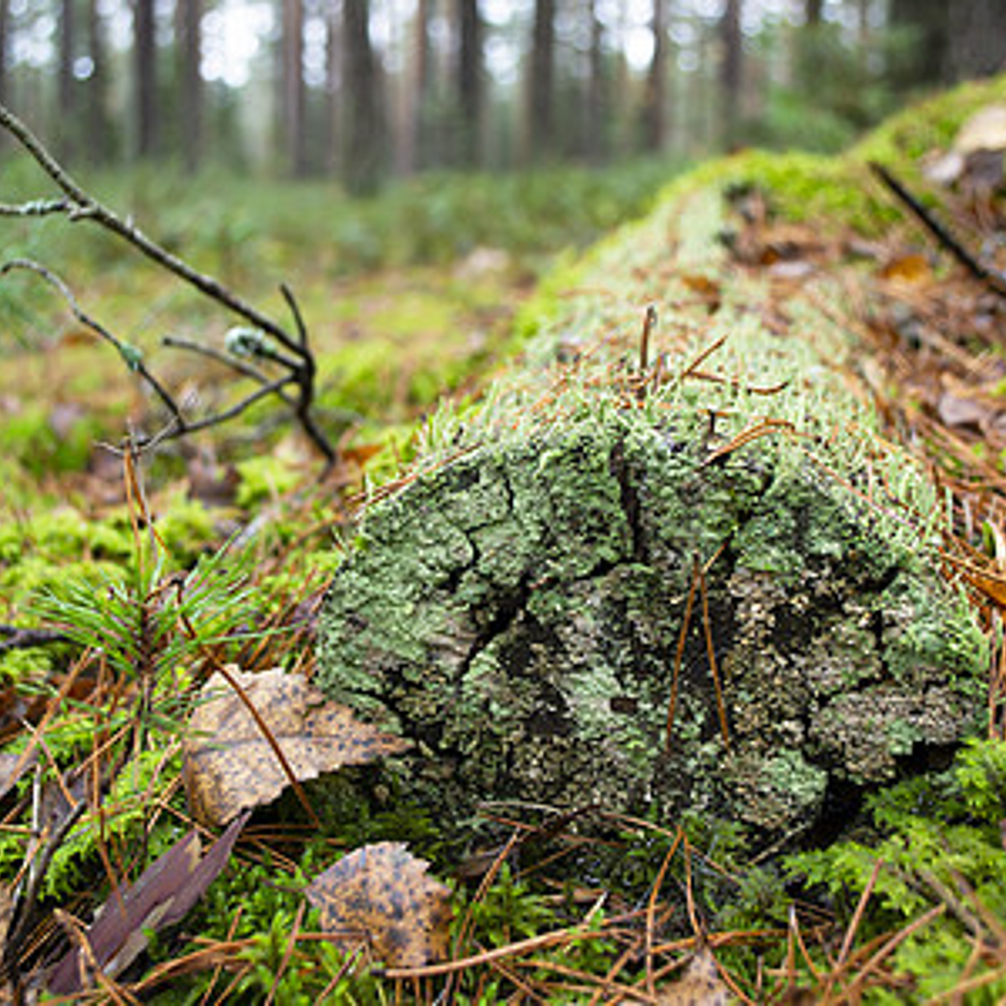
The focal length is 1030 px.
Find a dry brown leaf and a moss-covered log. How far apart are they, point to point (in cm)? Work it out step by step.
Dry brown leaf: at (253, 756), depth ≈ 25.6 cm
Moss-covered log: at (662, 561), depth ≈ 24.8 cm
Gap across the image ≈ 11.2 cm
Depth gap = 25.6 - 24.8 = 0.8 cm
Distance = √(gap across the image² + depth gap²) = √(11.2² + 0.8²) = 11.2 cm
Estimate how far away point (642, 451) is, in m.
0.244
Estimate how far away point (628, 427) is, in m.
0.248
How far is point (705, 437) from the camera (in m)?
0.249
